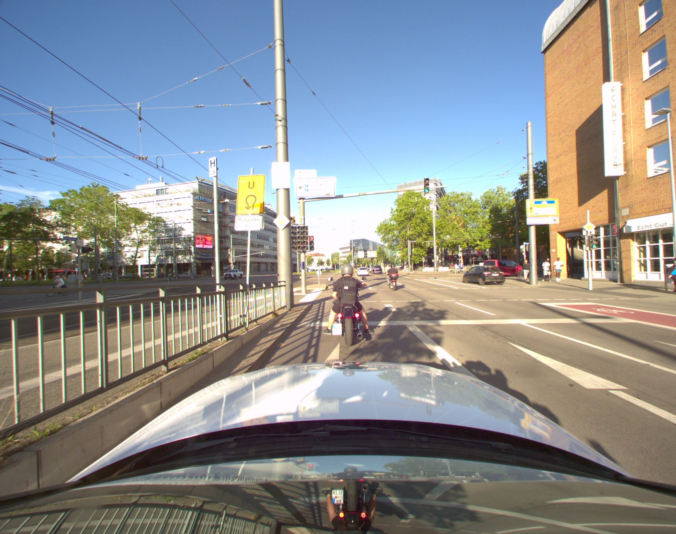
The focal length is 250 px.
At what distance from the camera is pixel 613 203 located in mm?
16486

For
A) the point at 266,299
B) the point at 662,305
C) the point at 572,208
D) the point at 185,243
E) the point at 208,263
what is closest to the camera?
the point at 266,299

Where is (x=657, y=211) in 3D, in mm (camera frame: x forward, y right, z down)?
(14101, 17524, -2969)

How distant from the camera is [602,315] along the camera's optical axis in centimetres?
747

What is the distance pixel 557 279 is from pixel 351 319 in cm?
2161

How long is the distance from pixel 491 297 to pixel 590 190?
45.7ft

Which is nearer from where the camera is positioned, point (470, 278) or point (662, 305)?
point (662, 305)

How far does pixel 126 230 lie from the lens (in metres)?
50.1

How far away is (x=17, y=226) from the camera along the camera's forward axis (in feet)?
125

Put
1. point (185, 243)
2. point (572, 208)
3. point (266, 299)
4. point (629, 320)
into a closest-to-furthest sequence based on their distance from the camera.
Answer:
point (266, 299) → point (629, 320) → point (572, 208) → point (185, 243)

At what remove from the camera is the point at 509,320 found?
6.96m

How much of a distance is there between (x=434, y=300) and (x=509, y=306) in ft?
9.24

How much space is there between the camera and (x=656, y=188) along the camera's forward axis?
46.3 ft

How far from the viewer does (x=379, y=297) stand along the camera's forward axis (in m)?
12.3

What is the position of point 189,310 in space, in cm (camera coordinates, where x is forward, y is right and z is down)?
(330, -200, 58)

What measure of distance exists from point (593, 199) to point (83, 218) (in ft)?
248

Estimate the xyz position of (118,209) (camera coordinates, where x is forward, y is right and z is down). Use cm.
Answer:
(5007, -4434, -1091)

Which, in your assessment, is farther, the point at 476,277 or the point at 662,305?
the point at 476,277

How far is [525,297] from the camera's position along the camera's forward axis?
11628 mm

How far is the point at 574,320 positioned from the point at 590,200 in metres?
17.0

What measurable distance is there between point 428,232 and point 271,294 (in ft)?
193

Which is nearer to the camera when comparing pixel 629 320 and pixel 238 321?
pixel 238 321

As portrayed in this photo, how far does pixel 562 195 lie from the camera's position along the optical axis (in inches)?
797
